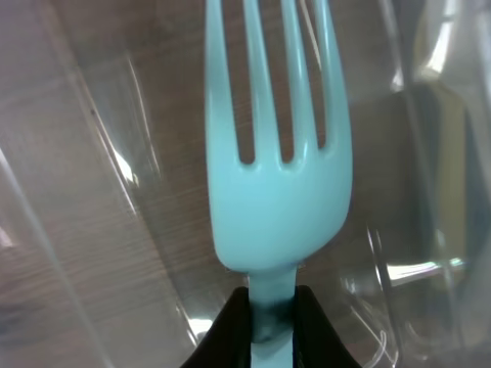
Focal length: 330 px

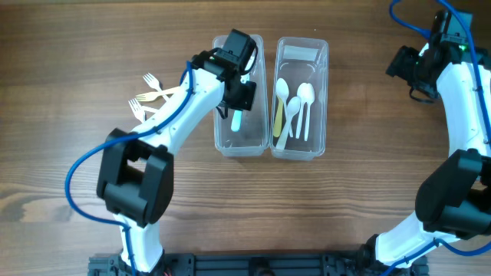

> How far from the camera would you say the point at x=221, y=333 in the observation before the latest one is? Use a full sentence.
Relative to the camera, the point at x=221, y=333 in the observation before the latest one sits at a depth of 67 millimetres.
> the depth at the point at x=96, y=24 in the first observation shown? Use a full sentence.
The distance from the camera to the point at x=96, y=24 in the first observation shown is 157 millimetres.
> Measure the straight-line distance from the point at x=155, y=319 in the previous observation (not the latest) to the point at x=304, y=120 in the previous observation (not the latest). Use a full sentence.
In the real scene, the point at x=155, y=319 in the previous observation (not the latest) and the point at x=304, y=120 in the previous observation (not the latest) are separated by 152 millimetres, point to point.
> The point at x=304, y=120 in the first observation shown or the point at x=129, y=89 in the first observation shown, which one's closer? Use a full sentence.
Between the point at x=304, y=120 in the first observation shown and the point at x=129, y=89 in the first observation shown, the nearer to the camera turns out to be the point at x=304, y=120 in the first observation shown.
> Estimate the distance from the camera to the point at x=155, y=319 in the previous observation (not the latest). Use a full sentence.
Seen from the camera, the point at x=155, y=319 in the previous observation (not the latest) lies at a depth of 186 millimetres.
